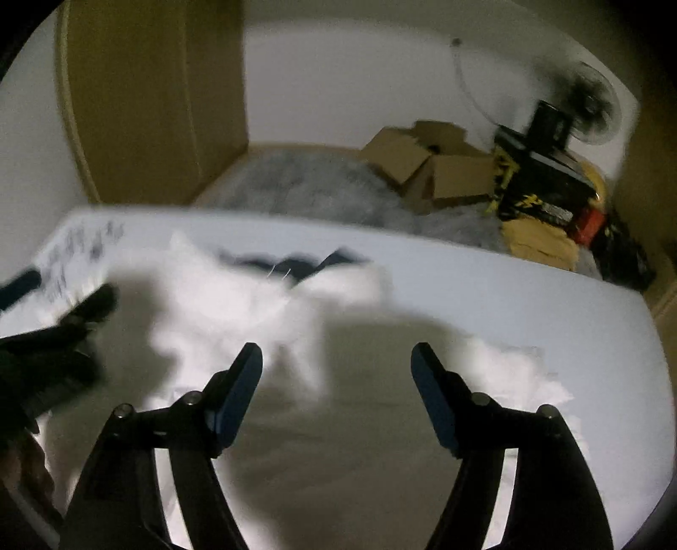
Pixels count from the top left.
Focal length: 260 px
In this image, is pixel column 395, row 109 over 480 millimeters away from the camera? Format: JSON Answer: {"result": true}
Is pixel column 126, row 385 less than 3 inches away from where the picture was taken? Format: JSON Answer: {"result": false}
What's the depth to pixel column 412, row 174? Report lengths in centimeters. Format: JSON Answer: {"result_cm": 90.2}
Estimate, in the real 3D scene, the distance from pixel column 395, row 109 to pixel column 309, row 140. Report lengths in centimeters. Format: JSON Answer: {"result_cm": 53.0}
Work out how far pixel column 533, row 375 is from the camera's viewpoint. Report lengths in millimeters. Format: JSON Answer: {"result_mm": 214}
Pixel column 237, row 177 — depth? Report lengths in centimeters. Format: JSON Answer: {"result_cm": 114.5}
